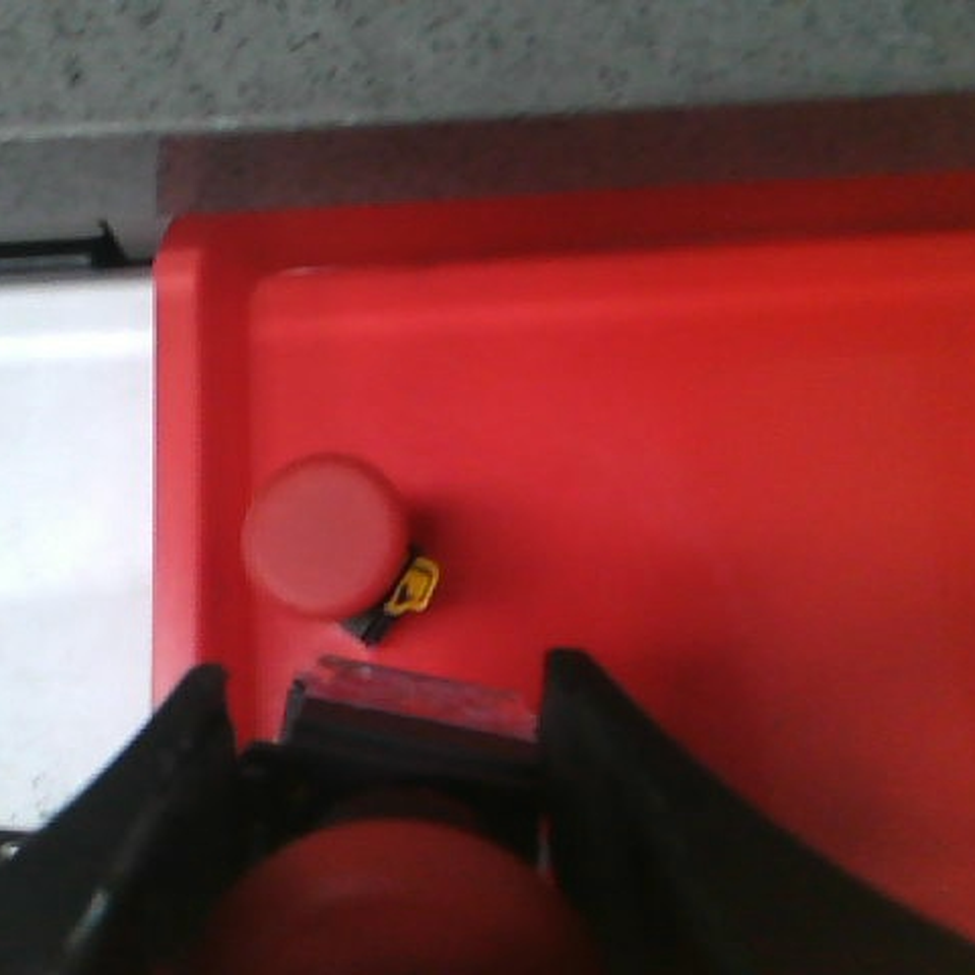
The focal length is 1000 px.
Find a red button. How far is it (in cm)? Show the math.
Location: (328, 547)
Edge pixels: (283, 604), (371, 467)
Size in the image = √((371 − 283)² + (604 − 467)²) = 163 px
True size ≈ 3.7 cm
Depth = focal length × true size / size in the image = 1000 × 3.7 / 163 = 22.7 cm
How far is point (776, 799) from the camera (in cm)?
28.3
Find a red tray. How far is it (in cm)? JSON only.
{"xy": [701, 435], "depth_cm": 31.1}
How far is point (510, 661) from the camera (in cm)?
29.3
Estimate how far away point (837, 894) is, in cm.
6.8
